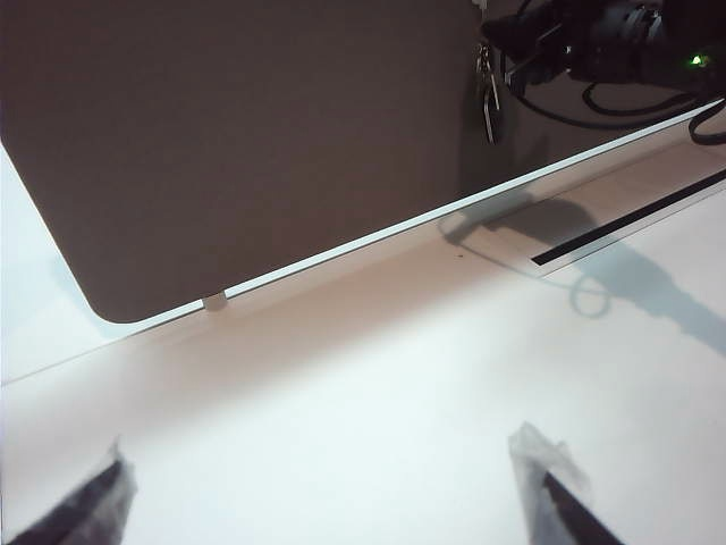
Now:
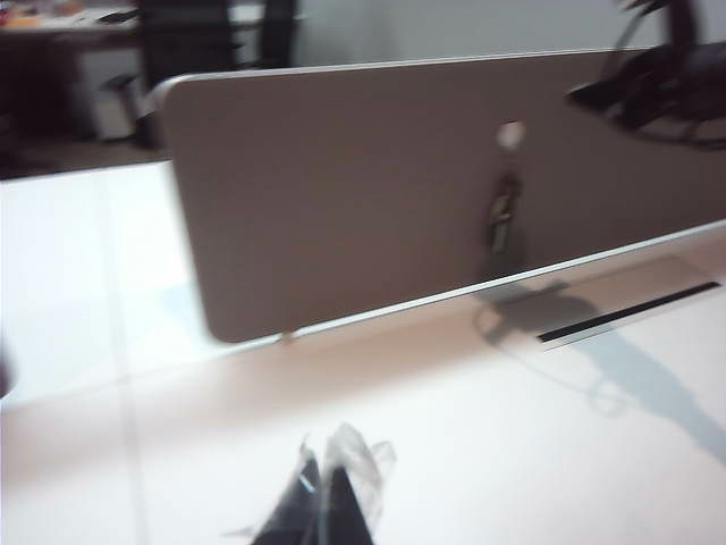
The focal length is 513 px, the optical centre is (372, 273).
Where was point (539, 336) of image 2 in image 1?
[535, 258]
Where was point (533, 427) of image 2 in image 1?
[538, 374]
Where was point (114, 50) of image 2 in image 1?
out of view
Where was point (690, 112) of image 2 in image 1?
moved
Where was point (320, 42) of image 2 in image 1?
out of view
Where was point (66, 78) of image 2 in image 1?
out of view
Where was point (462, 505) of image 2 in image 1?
[455, 495]
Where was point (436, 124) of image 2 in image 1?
out of view
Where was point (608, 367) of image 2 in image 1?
[622, 284]
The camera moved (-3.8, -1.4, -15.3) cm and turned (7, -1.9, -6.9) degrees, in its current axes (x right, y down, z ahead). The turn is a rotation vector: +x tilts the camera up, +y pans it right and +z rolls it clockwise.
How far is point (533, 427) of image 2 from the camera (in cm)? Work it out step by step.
Match in image 1: (538, 374)
Lens distortion: small
Without the rotation = (538, 374) rotated by (-7, 1.9, 6.9) degrees = (545, 464)
Shift in y = 464 - 427 = 37 px
Pixels from centre = 464 - 273 = 191 px
Depth = (focal length * move down - pixels from centre * move ahead) / shift = (513 * (-1.4) - 191 * (-15.3)) / 37 = (-718.2 - (-2922.3)) / 37 = 2204.1 / 37 = 59.6 cm
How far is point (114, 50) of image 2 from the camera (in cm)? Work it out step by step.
Match in image 1: out of view, so can't triangulate
Estimated depth ≈ 330.2 cm
